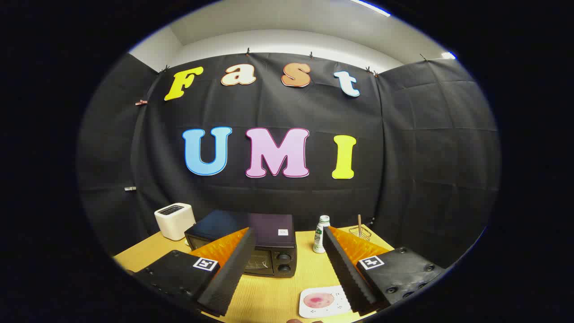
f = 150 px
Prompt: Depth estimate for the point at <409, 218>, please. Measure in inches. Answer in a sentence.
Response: In this image, the depth of the point at <409, 218> is roughly 27.0 in.

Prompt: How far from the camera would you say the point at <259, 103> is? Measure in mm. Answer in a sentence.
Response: The z-distance from the camera to the point at <259, 103> is 799 mm.

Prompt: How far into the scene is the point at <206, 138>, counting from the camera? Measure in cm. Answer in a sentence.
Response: Relative to the camera, the point at <206, 138> sits at a depth of 75.4 cm.

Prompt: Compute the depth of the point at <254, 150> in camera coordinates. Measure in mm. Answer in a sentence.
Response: In this image, the depth of the point at <254, 150> is roughly 806 mm.

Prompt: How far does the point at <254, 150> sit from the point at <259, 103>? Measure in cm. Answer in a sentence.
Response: The vector from the point at <259, 103> to the point at <254, 150> has a length of 33.2 cm.

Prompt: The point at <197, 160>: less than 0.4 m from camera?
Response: No.

